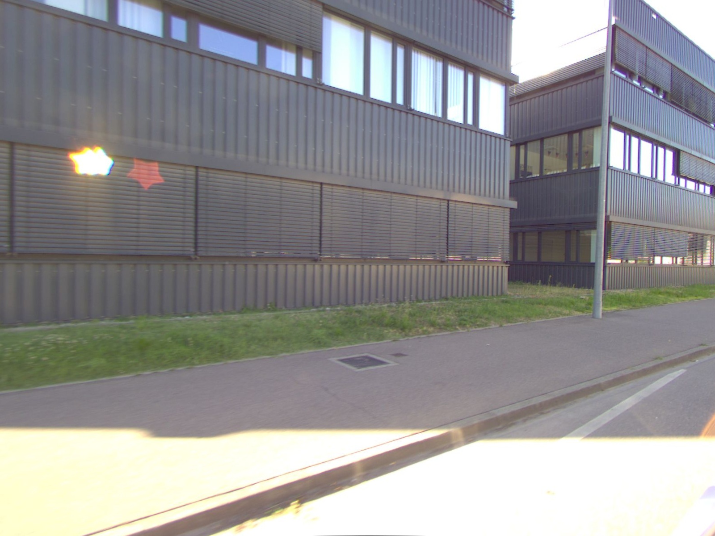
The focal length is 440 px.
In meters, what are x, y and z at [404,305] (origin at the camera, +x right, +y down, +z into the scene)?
(1.02, 0.79, 9.62)

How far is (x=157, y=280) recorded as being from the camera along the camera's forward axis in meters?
7.60

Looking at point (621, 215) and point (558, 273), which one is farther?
point (558, 273)

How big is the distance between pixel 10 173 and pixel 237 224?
10.9 ft

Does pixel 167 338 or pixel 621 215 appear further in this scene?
pixel 621 215

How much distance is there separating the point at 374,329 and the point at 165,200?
4105 mm

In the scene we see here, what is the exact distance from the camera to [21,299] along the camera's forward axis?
661 centimetres

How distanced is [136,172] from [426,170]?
6.52 metres

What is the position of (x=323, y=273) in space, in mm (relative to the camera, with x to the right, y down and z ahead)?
(-710, 102, 9436)

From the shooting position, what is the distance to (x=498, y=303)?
10.8 m

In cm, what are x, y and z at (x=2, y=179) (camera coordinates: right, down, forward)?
(-495, -119, 632)

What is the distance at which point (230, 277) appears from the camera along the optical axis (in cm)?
831

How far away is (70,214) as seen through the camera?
6.79 metres

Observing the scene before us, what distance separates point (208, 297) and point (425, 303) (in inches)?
184

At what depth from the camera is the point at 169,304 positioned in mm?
7709

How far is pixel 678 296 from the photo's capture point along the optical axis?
601 inches

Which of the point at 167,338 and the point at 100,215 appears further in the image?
the point at 100,215

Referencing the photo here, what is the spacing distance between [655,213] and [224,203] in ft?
59.9

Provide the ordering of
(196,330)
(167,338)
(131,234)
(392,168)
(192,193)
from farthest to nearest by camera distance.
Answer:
(392,168), (192,193), (131,234), (196,330), (167,338)

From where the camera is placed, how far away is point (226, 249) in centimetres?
817

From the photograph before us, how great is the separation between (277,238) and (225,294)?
142 cm

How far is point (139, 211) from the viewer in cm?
728

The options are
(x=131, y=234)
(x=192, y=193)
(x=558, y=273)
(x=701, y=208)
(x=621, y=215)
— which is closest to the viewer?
(x=131, y=234)
